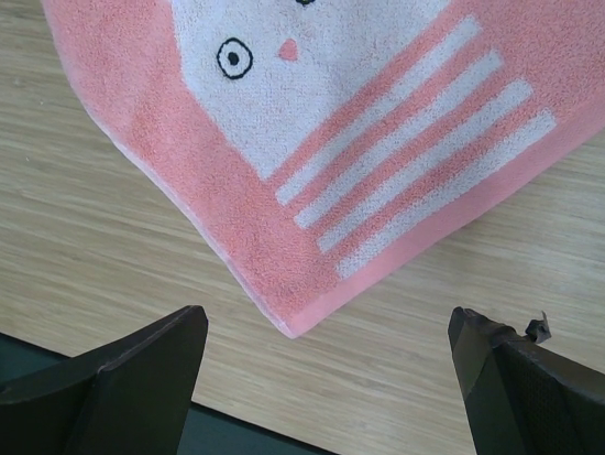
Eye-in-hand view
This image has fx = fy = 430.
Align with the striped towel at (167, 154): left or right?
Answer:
left
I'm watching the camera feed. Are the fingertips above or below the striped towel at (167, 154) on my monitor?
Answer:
below
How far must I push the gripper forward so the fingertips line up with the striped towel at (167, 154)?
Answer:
13 centimeters
